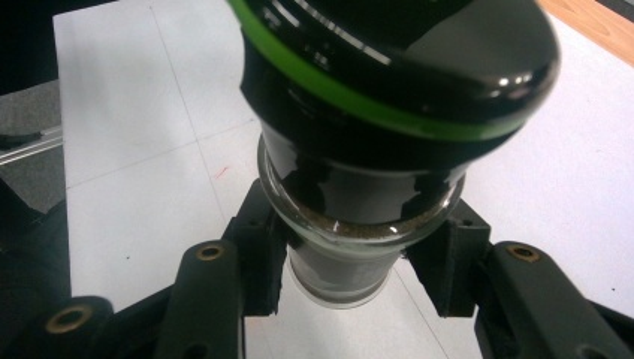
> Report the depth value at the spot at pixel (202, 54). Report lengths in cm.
33.2 centimeters
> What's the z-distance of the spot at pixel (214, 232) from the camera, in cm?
23.2 centimeters
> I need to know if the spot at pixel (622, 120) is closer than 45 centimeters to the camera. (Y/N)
Y
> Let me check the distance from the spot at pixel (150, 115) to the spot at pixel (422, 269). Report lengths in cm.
28.2 centimeters
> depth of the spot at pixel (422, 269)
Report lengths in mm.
90 millimeters
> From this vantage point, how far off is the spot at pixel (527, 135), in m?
0.265 meters
